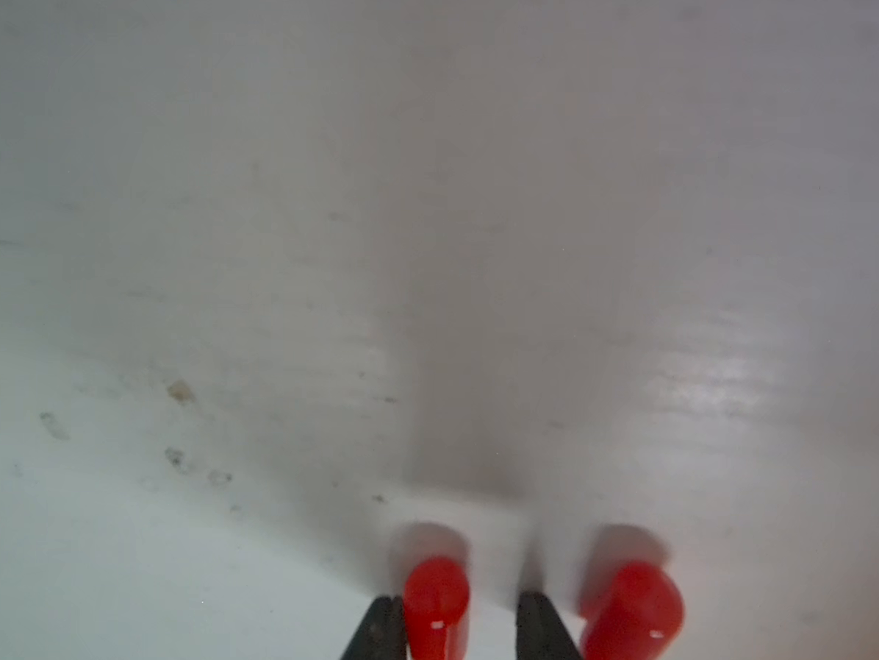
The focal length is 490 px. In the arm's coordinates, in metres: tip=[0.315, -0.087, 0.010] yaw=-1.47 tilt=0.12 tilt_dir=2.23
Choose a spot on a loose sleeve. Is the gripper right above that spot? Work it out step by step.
Loose sleeve: pixel (436, 618)
Going straight down, the gripper lands at: (464, 618)
Gap right in the picture ≈ -0.004 m
Gap up in the picture ≈ 0.007 m
Picture right, in the arm's axes = (cos(yaw), sin(yaw)) = (cos(-1.47), sin(-1.47)) = (0.101, -0.995)
Picture up, in the arm's axes = (-sin(yaw), cos(yaw)) = (0.995, 0.101)
Move = gap right * picture right + gap up * picture up = -0.004 * (0.101, -0.995) + 0.007 * (0.995, 0.101) = (0.007, 0.005) m
New position = tip + move = (0.315, -0.087) + (0.007, 0.005) = (0.322, -0.082) m
Distance to move = sqrt(0.007^2 + 0.005^2) = 0.009 m
Lined up (within 0.02 m)? 0.009 < 0.02, so yes
